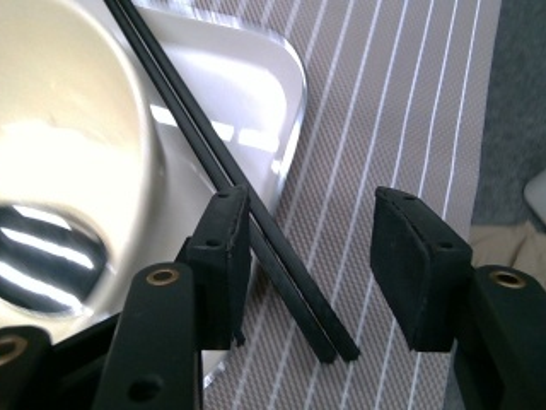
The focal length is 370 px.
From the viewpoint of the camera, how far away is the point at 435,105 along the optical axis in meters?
0.17

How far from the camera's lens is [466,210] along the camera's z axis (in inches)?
6.35

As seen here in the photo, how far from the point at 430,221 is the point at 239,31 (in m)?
0.12

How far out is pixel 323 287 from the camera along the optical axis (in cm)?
15.0

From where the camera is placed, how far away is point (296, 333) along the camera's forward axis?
0.14 meters

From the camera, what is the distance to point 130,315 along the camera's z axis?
6.1 cm

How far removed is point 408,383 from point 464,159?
9.9 centimetres

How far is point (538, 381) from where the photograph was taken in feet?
0.15

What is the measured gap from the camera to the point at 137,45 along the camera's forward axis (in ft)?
0.54

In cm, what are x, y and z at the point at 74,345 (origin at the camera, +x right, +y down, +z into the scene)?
(-3.5, 2.5, 6.5)

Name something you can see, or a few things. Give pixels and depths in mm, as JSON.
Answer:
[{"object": "spoon", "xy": [38, 248], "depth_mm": 126}, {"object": "cream bowl", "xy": [31, 110], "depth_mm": 145}, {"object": "striped placemat", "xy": [398, 103], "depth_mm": 169}, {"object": "white square plate", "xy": [261, 84], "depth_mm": 169}]

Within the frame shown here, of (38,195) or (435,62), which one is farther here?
(435,62)

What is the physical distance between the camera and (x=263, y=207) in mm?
147

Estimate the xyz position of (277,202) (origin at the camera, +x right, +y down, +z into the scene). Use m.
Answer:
(0.002, -0.001, 0.156)

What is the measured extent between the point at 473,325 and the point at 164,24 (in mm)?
167

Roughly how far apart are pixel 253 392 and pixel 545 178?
80.5 cm

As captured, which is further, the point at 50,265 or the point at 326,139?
the point at 326,139

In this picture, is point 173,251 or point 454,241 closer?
point 454,241
